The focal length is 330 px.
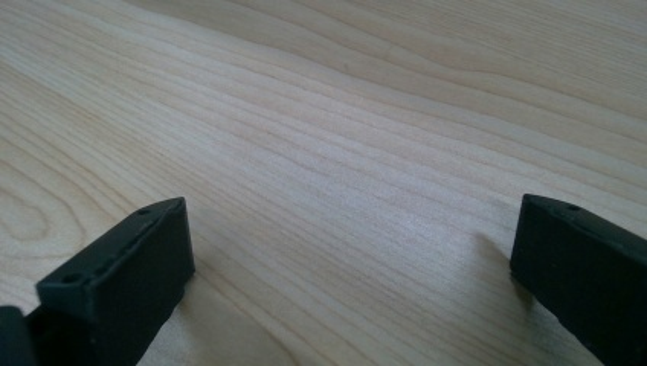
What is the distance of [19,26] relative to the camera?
0.143m

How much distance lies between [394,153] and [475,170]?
27mm

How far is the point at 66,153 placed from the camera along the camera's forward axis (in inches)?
4.49

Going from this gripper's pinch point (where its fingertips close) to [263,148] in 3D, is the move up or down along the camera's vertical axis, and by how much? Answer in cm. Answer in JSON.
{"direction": "up", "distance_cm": 1.8}

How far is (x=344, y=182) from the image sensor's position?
0.109 metres

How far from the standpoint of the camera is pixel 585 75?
0.131 metres

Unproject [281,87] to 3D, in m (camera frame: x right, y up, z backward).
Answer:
(-0.016, 0.037, -0.128)

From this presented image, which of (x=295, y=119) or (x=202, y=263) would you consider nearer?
(x=202, y=263)

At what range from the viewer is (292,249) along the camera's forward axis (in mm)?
99

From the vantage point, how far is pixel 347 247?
9.9cm

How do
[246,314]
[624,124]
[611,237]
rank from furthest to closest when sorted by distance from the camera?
1. [624,124]
2. [246,314]
3. [611,237]

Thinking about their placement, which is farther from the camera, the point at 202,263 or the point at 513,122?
the point at 513,122

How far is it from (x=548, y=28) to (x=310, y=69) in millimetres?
106

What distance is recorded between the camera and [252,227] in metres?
0.102

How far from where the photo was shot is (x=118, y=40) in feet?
0.458

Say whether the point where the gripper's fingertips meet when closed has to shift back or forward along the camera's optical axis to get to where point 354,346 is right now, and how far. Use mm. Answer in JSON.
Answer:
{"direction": "back", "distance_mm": 25}

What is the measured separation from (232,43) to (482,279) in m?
0.128

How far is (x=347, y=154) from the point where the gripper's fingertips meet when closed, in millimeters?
16

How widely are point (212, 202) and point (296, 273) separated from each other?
0.036 metres

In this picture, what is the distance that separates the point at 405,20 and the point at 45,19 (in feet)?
0.520

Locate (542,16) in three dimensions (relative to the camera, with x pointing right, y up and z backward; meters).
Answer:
(0.098, 0.074, -0.147)

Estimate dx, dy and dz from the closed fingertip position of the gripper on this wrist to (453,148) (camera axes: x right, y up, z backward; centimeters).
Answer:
(3.7, 1.8, -0.3)

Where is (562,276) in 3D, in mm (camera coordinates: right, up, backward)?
(50, -20, -69)

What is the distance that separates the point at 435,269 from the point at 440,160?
0.037 metres

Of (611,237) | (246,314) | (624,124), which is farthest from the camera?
(624,124)

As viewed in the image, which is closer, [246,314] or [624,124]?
[246,314]

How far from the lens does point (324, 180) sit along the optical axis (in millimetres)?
109
